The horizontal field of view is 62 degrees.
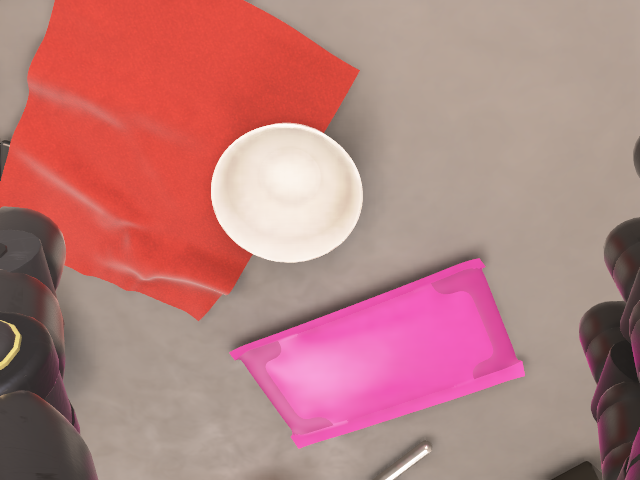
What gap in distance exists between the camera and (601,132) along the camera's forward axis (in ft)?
1.419

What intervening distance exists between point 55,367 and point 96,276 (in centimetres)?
43.3

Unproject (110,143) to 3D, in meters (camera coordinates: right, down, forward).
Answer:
(-0.172, -0.079, 0.440)

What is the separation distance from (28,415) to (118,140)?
1.273ft

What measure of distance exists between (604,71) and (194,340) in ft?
1.429

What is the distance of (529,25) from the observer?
15.49 inches

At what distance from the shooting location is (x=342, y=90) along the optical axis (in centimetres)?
41.7

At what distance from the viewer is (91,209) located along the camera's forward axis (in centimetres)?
46.7

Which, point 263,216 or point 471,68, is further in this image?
point 263,216

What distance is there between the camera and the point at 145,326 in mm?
534

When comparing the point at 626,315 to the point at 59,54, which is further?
the point at 59,54

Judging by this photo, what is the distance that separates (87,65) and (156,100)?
56mm

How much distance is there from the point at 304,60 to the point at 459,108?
0.128 metres

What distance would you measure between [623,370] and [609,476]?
0.098 ft

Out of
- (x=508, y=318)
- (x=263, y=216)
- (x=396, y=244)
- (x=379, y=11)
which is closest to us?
(x=379, y=11)

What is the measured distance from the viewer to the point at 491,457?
2.047ft

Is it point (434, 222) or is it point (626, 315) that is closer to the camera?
point (626, 315)

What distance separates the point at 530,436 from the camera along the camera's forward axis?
60.6cm

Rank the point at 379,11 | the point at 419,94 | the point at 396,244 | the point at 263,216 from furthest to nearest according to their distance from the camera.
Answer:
the point at 396,244 > the point at 263,216 > the point at 419,94 > the point at 379,11

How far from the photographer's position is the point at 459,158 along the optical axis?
1.458 ft

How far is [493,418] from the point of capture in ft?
1.944

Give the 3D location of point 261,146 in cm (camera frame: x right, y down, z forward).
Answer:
(-4.7, -7.5, 42.7)

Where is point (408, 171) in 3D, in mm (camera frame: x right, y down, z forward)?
(75, -58, 451)
